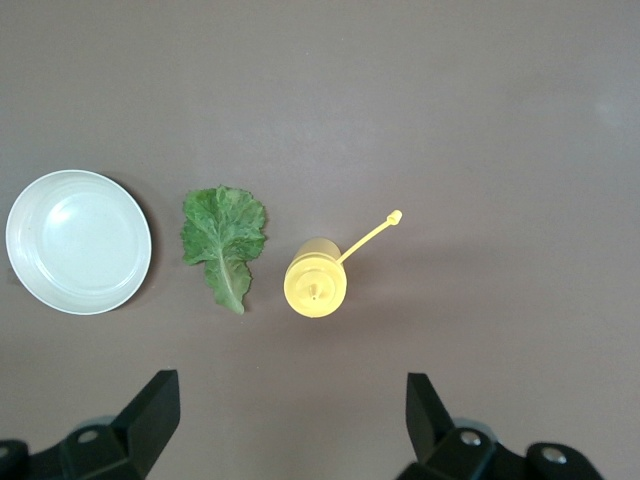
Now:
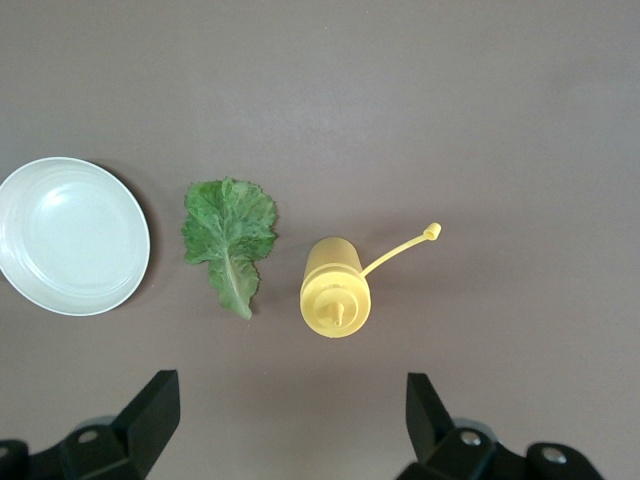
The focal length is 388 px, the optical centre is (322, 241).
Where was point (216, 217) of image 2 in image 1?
[211, 221]
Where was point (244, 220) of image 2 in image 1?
[237, 223]
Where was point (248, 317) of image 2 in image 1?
[241, 313]
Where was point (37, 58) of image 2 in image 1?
[54, 84]
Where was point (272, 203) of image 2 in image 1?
[262, 208]
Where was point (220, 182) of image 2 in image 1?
[215, 190]
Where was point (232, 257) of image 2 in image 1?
[226, 257]
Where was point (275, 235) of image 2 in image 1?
[265, 237]
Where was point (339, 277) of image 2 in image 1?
[317, 262]
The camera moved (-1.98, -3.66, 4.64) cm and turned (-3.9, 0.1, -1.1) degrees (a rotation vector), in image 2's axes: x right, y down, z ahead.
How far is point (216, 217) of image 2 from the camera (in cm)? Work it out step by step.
In image 1: (211, 221)
Lens distortion: small
Corrected for the turn = (211, 221) rotated by (3.9, -0.1, 1.1) degrees = (210, 192)
Disparity in y = 192 − 217 = -25 px
Pixels from centre = 192 − 241 = -49 px
Depth = (focal length × move down − pixels from centre × move ahead) / disparity = (388 × (-3.66) − (-49) × 4.64) / (-25) = (-1420.08 − (-227.36)) / (-25) = -1192.72 / (-25) = 47.7 cm
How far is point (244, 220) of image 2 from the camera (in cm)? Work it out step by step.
In image 1: (237, 223)
Lens distortion: small
Corrected for the turn = (237, 223) rotated by (3.9, -0.1, 1.1) degrees = (236, 195)
Disparity in y = 195 − 220 = -25 px
Pixels from centre = 195 − 241 = -46 px
Depth = (focal length × move down − pixels from centre × move ahead) / disparity = (388 × (-3.66) − (-46) × 4.64) / (-25) = (-1420.08 − (-213.44)) / (-25) = -1206.64 / (-25) = 48.3 cm
